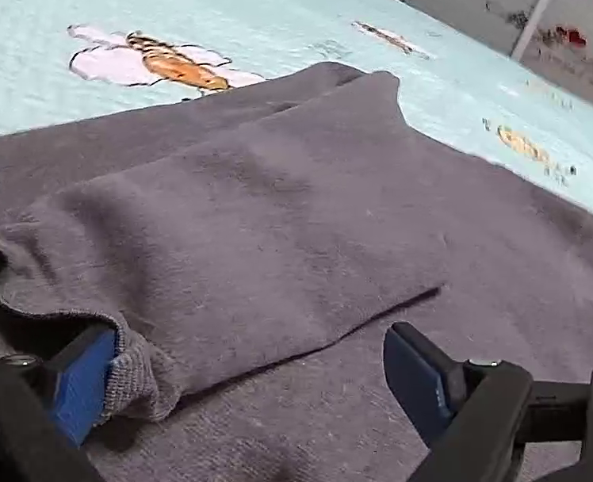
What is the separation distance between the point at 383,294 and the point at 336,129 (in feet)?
0.380

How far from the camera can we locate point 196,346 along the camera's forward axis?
0.175 metres

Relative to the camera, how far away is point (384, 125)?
1.159 feet

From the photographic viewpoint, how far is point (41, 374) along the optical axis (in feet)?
0.335

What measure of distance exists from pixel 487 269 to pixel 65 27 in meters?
0.363

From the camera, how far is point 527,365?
10.33 inches

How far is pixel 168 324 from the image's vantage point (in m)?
0.174

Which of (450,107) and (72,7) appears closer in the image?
(72,7)

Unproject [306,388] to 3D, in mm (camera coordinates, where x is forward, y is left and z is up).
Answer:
(200, -4, -50)

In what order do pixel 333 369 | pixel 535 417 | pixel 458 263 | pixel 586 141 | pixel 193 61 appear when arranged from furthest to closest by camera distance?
1. pixel 586 141
2. pixel 193 61
3. pixel 458 263
4. pixel 333 369
5. pixel 535 417

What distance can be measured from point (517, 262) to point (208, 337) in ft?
0.844

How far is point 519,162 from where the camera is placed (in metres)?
0.631

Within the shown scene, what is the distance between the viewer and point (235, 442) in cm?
17.0

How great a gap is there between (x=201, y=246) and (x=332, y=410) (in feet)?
0.239

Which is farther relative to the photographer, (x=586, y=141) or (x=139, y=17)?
(x=586, y=141)

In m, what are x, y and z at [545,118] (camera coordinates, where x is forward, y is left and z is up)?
(0.909, -0.414, 0.196)

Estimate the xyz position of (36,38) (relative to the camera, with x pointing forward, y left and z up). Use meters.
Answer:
(0.389, 0.191, 0.147)

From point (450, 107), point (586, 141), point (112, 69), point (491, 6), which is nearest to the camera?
point (112, 69)

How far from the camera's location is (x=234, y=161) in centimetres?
26.7

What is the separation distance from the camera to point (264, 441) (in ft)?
0.571

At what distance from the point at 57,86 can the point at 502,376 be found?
1.063 feet

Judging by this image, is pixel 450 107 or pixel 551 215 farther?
pixel 450 107

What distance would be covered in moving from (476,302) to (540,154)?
483 millimetres
